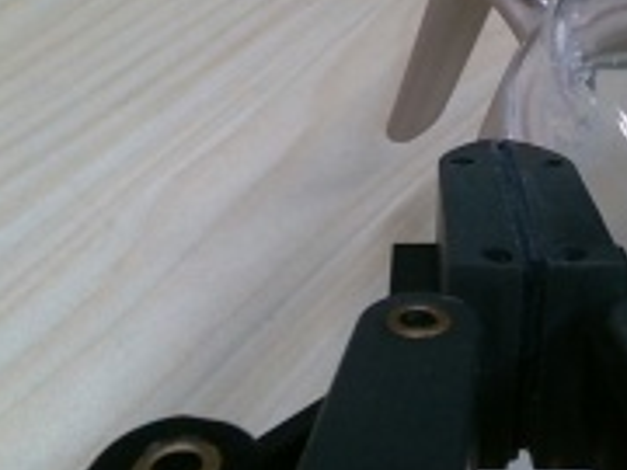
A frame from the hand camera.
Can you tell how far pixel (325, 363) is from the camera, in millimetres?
About 187 millimetres.
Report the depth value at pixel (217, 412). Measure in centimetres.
Close to 18 centimetres.
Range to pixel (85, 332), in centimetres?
Roughly 19 centimetres.
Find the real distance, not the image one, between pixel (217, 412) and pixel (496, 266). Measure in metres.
Approximately 0.11 metres.
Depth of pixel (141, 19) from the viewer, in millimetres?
The depth is 243 millimetres.
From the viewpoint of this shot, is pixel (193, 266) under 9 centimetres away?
No
